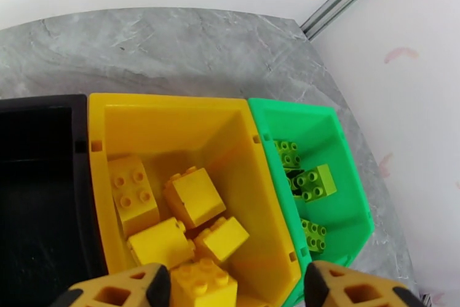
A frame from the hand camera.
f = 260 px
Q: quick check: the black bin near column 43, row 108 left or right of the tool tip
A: My answer: left.
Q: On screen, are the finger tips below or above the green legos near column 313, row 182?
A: The finger tips appear below the green legos near column 313, row 182 in the image.
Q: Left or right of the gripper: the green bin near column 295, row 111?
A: My answer: right.
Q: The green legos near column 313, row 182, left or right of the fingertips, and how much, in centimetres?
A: 7.4cm to the right or so.
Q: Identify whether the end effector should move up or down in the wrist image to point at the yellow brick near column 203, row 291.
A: It has to go down to point at the yellow brick near column 203, row 291.
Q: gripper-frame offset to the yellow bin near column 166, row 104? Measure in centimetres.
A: The TCP reaches the yellow bin near column 166, row 104 after a tool-frame translation of 4.8cm to the left, 3.4cm up and 9.9cm forward.
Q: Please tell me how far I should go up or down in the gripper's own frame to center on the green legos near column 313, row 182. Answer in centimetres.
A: The up/down move of the end effector in its own frame that lines it up with the green legos near column 313, row 182 is 6.4cm down.
